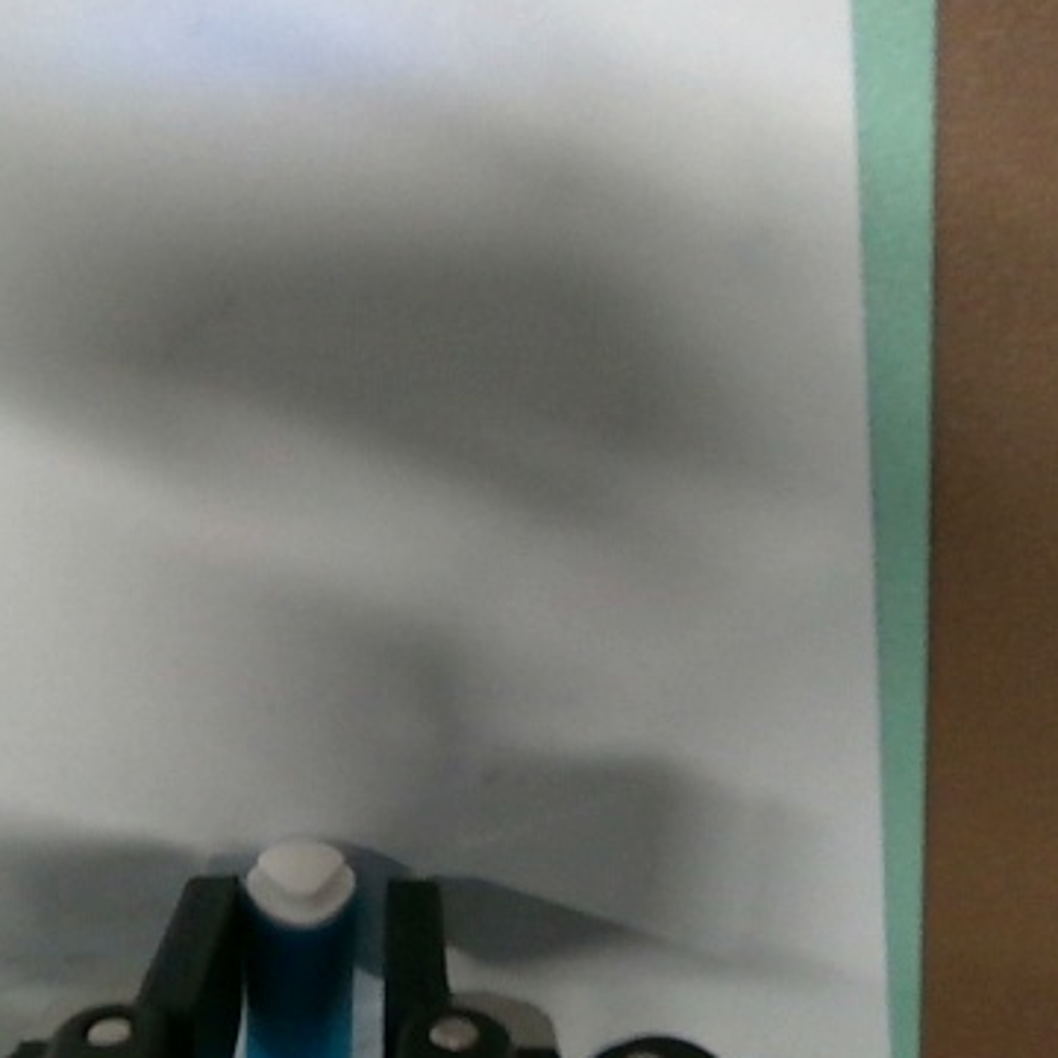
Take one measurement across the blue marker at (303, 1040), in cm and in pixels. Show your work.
Actual size ≈ 1.4 cm
Edge pixels: (248, 1040), (351, 1040)
Size in pixels = 351 - 248 = 103 px
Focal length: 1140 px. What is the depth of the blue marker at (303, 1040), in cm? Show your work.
Depth = focal length × actual size / size in pixels = 1140 × 1.4 / 103 = 15.5 cm
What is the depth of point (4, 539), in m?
0.149
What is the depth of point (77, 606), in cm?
15.2
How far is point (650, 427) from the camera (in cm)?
14.0
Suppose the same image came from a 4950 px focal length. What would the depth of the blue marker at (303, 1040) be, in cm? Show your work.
Depth = focal length × actual size / size in pixels = 4950 × 1.4 / 103 = 67.3 cm
